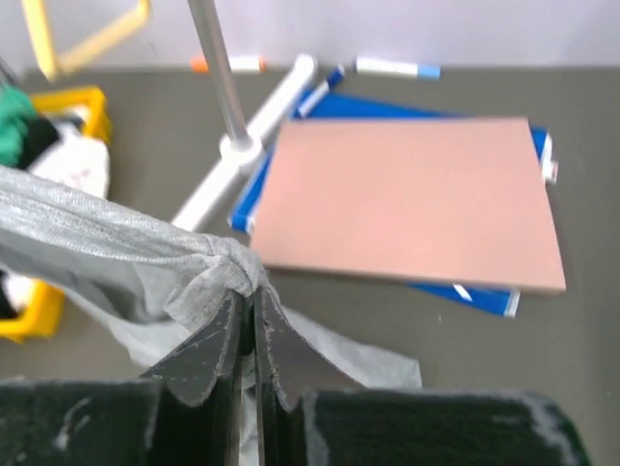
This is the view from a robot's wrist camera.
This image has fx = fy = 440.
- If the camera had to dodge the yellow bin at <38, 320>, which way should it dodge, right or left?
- Right.
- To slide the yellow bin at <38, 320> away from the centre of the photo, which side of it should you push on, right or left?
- Right.
